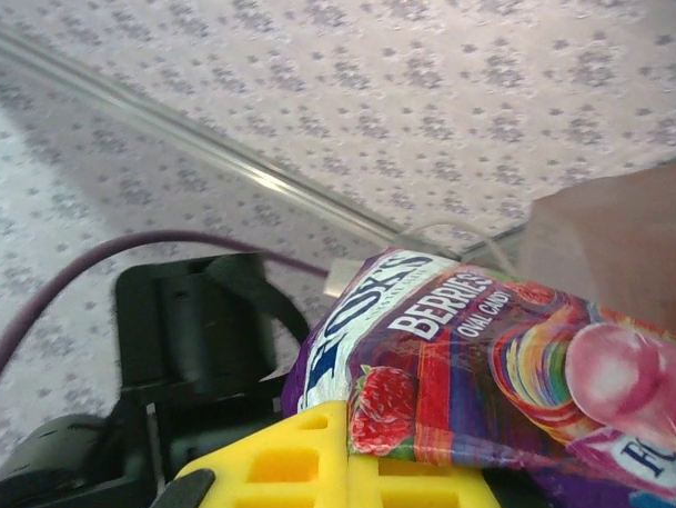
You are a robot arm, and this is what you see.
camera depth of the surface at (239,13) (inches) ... 19.3
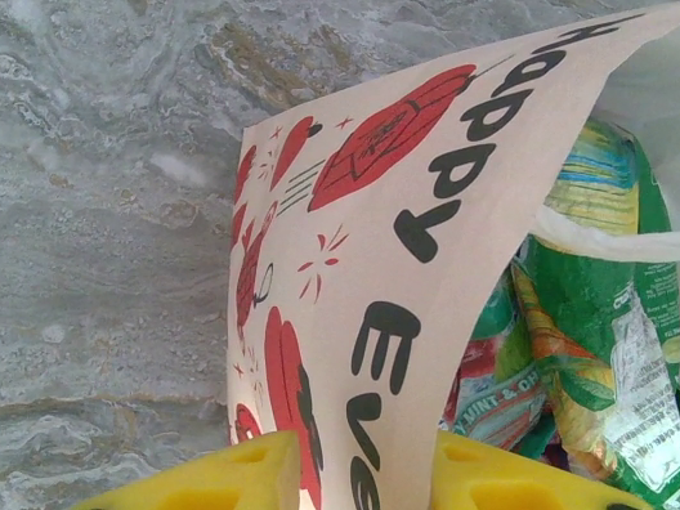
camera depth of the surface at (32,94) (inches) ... 10.6
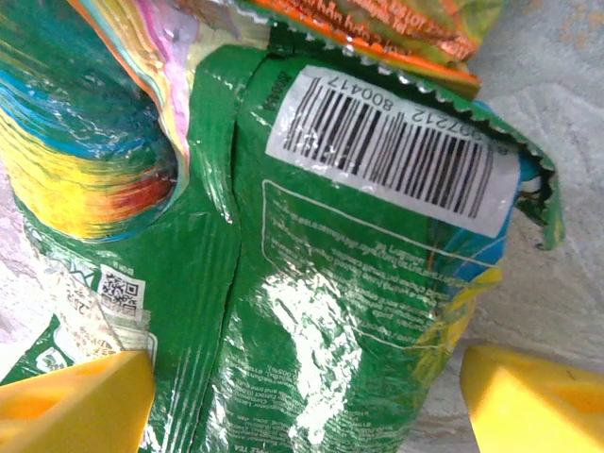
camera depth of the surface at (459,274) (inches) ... 2.4
